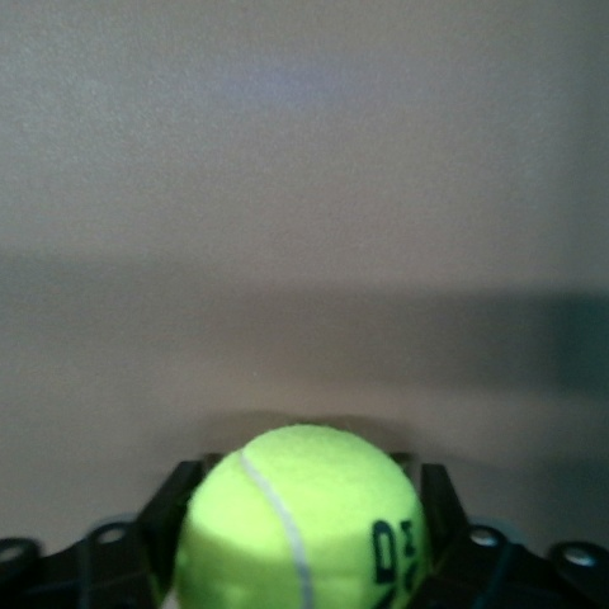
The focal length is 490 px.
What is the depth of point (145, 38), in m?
0.134
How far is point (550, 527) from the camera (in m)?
0.162
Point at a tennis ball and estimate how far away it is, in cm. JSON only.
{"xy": [307, 519], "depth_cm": 11.1}
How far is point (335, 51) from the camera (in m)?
0.136
